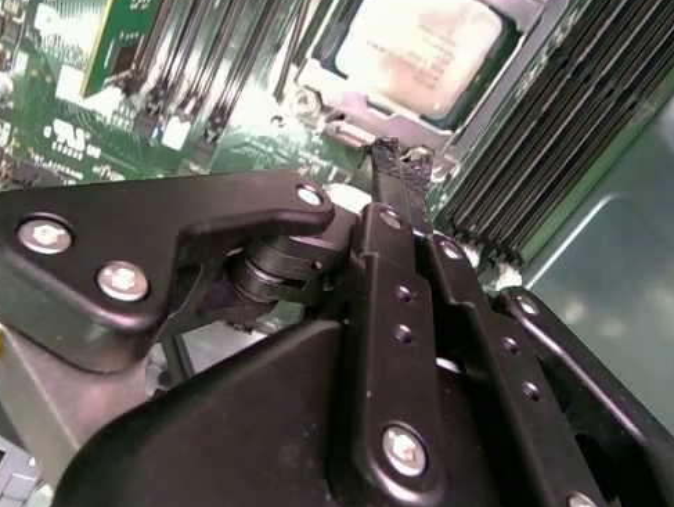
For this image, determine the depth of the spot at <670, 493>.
It's 8.2 cm away.
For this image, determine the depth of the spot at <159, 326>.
It's 7.3 cm away.
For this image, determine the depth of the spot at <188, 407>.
It's 6.4 cm away.
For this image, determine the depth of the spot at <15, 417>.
It's 7.2 cm away.
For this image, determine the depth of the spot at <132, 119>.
It's 19.4 cm away.
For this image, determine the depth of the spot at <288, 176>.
It's 11.6 cm away.
